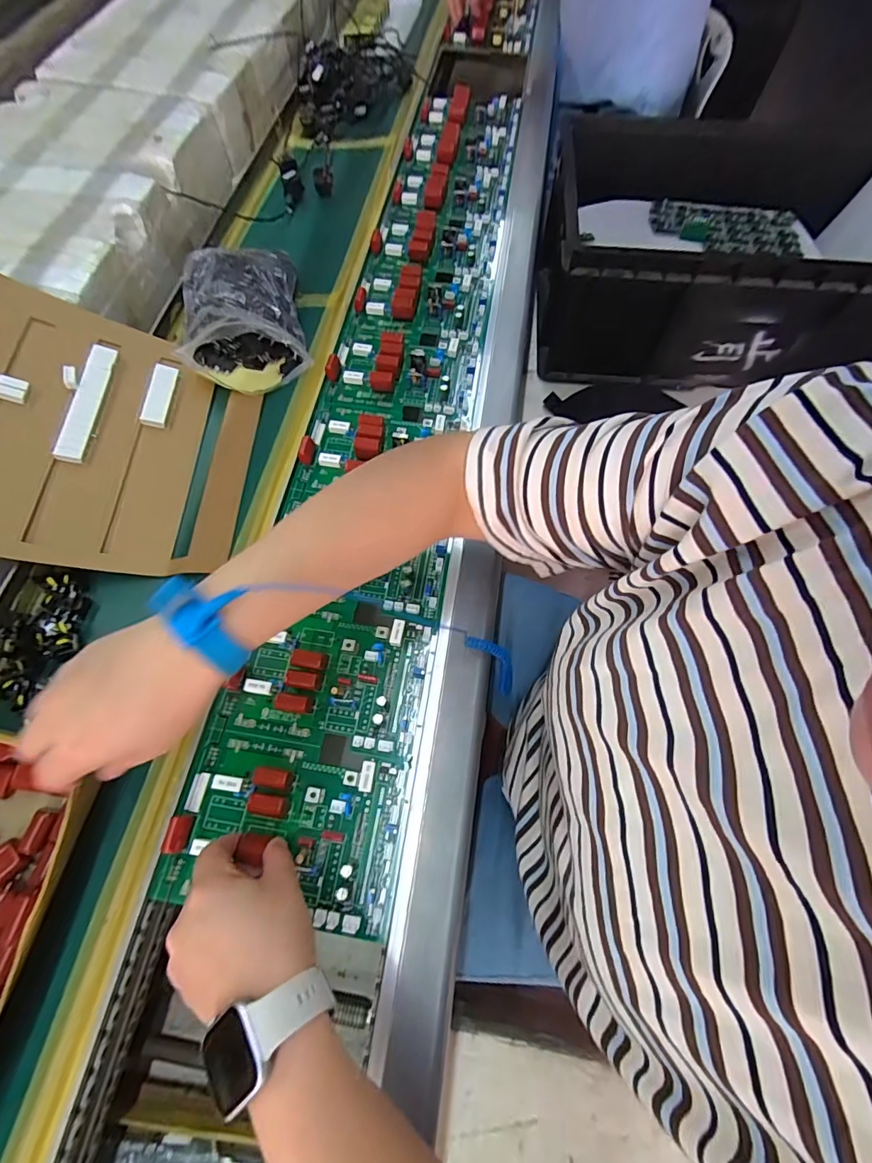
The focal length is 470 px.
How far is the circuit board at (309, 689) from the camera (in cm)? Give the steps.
Edge pixels: (219, 697), (421, 697)
Physical size ~ 17.4 cm
Size in pixels = 421 - 219 = 202 px
Depth = focal length * physical size / size in pixels = 470 * 17.4 / 202 = 40.5 cm
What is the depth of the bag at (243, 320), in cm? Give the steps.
Edge pixels: (243, 248), (243, 393)
Physical size ~ 16.6 cm
Size in pixels = 393 - 248 = 145 px
Depth = focal length * physical size / size in pixels = 470 * 16.6 / 145 = 53.8 cm
